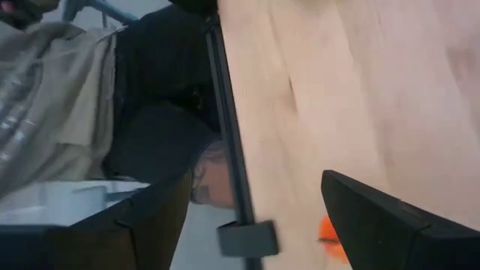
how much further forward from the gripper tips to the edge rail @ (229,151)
approx. 11.2 cm
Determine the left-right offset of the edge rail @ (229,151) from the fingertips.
1.8 cm left
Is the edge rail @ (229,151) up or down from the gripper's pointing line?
down
